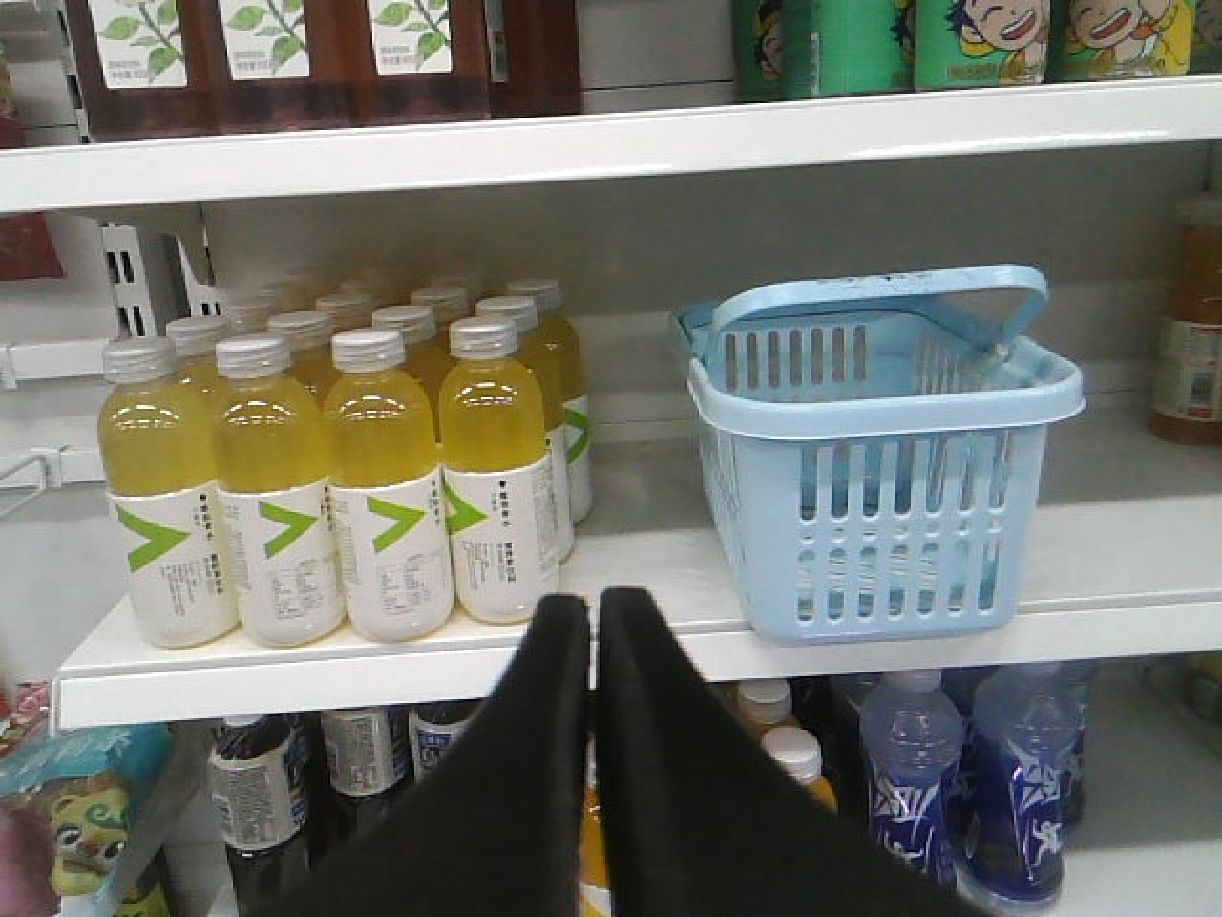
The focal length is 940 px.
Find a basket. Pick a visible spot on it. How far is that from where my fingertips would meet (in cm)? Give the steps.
Where the fingertips would meet: pixel (587, 657), depth ≈ 12.0 cm
Basket: pixel (879, 518), depth ≈ 50.2 cm
Forward = object depth − fingertip depth = 50.2 − 12.0 = 38.2 cm
Right of the fingertips ≈ 15.5 cm
Down from the fingertips ≈ 2.1 cm
Straight-line distance = √(forward² + right² + down²) = √(38.2² + 15.5² + 2.1²) = 41.3 cm
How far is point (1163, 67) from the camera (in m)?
0.504
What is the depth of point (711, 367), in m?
0.548
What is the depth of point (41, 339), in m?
0.845
